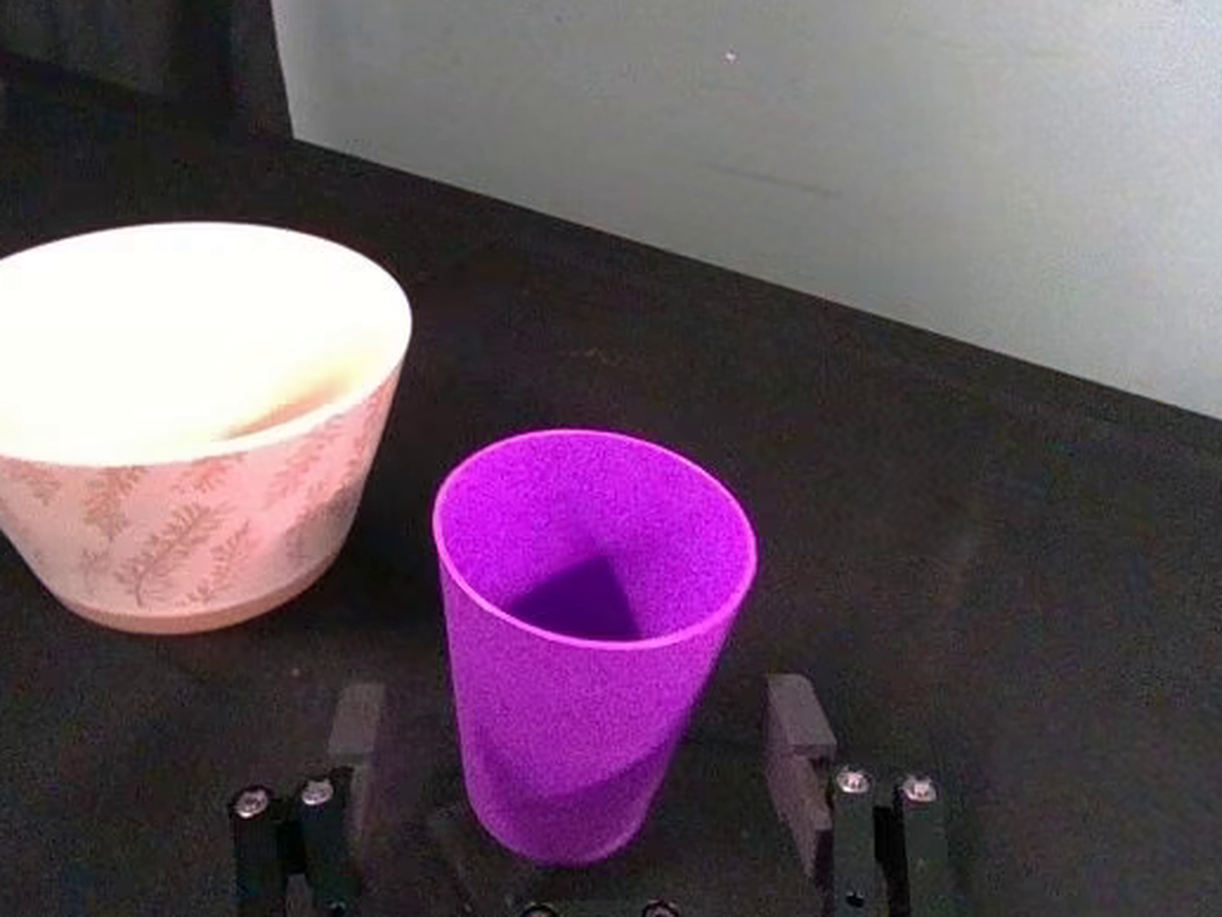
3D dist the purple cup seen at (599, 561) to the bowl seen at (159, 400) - 0.18 m
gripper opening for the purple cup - 0.06 m
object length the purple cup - 0.09 m
